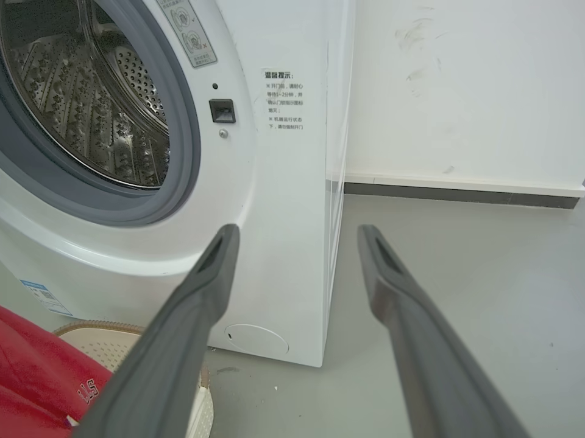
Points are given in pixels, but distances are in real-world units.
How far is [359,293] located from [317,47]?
58.1cm

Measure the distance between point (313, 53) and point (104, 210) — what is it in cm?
36.5

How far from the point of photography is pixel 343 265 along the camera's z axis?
0.76 m

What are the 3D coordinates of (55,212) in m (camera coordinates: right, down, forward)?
(-0.362, -0.011, 0.451)

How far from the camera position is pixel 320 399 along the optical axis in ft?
1.73

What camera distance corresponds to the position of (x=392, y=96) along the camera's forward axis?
0.80m

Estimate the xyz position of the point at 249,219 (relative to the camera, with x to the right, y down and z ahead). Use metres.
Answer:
(-0.049, 0.000, 0.343)

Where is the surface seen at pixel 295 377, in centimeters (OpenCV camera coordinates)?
(0.6, 29.6, 56.2)

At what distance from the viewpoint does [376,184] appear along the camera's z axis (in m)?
0.97

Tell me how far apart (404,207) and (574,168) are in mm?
458

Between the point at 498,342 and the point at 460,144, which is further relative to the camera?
the point at 460,144

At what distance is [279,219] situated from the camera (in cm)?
33.4

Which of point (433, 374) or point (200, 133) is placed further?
point (200, 133)

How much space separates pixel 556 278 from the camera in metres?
0.69

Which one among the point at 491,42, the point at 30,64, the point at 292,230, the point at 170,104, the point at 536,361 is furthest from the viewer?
the point at 491,42

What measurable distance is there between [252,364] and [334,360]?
0.16m

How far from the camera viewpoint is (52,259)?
1.636 feet

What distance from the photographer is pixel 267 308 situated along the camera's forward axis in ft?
1.49

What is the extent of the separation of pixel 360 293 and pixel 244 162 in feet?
1.62

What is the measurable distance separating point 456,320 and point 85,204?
28.05 inches

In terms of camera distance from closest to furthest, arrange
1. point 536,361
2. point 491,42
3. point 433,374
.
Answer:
point 433,374 → point 536,361 → point 491,42

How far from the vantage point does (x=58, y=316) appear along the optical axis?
0.68m
